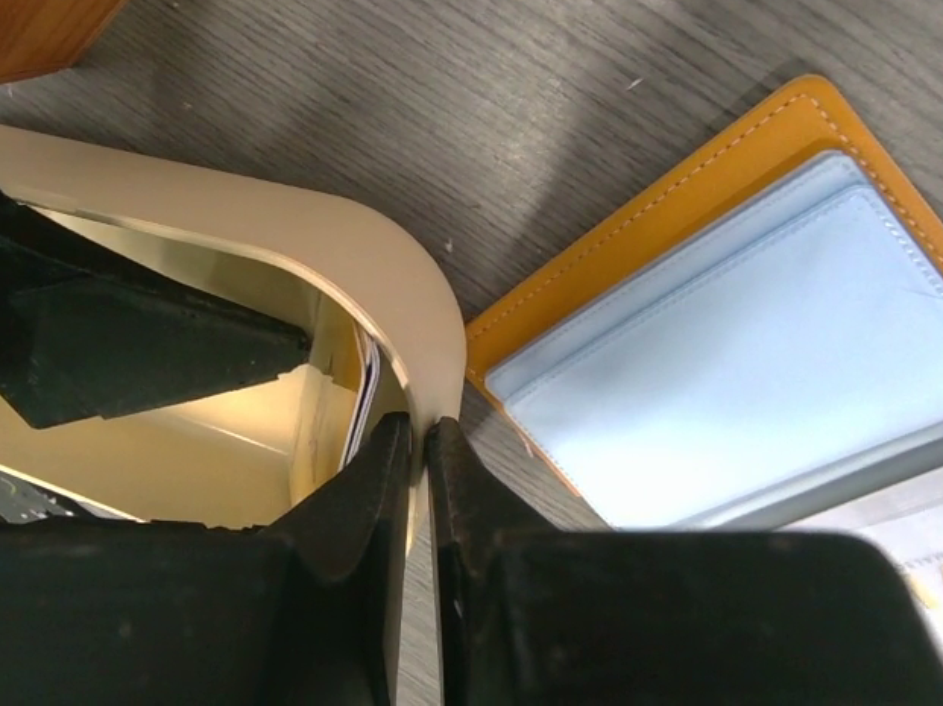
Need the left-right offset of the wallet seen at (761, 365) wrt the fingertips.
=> 7.4 cm right.
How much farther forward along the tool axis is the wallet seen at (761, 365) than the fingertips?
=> About 0.6 cm.
